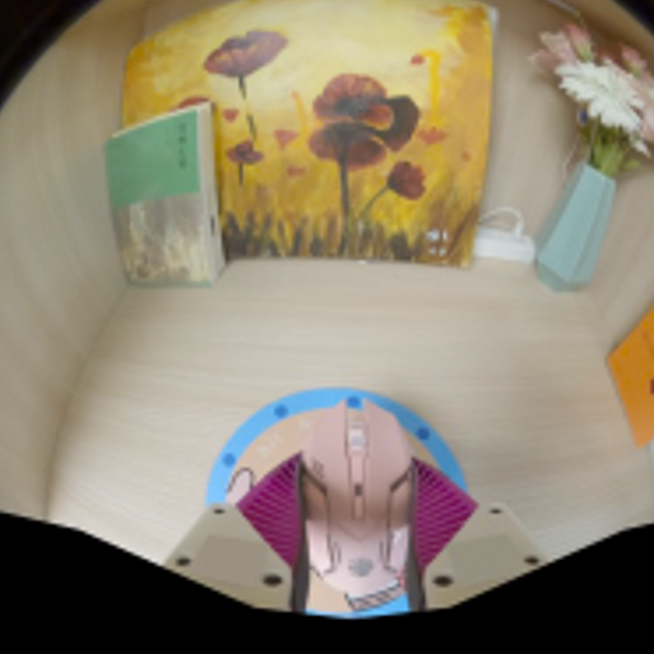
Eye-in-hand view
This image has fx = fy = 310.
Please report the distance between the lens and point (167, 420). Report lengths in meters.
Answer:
0.266 meters
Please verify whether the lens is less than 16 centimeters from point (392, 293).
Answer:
nope
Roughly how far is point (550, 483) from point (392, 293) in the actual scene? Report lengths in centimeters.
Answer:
27.8 centimeters
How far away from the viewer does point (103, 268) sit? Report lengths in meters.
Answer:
0.348 meters
